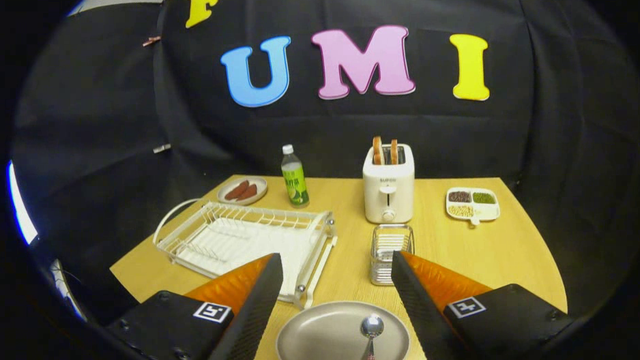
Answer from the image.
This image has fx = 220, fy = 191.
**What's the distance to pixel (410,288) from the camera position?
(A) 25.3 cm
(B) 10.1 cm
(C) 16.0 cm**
B

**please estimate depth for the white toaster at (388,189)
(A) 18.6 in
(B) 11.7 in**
A

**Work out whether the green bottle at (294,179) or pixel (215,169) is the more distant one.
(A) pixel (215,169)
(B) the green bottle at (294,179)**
A

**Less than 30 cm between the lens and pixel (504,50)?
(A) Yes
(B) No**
B

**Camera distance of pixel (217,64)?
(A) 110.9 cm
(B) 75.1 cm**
B

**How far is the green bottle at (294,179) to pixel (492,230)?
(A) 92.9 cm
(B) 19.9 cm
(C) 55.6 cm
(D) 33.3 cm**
C

